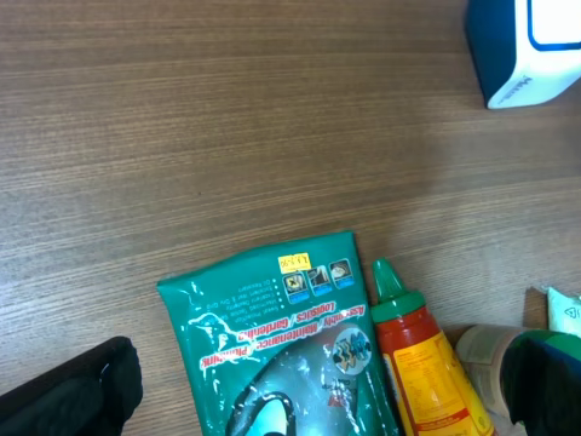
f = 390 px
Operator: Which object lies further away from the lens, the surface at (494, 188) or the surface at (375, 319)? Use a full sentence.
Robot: Between the surface at (494, 188) and the surface at (375, 319), the one lying at greater depth is the surface at (494, 188).
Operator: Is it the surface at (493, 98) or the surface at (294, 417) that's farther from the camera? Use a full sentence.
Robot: Comparing how far the surface at (493, 98) and the surface at (294, 417) are from the camera, the farther is the surface at (493, 98).
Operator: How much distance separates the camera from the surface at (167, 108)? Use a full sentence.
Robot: The surface at (167, 108) appears at a camera distance of 0.299 m.
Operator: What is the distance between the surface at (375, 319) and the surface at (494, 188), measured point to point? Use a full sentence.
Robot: The straight-line distance between the surface at (375, 319) and the surface at (494, 188) is 0.174 m.
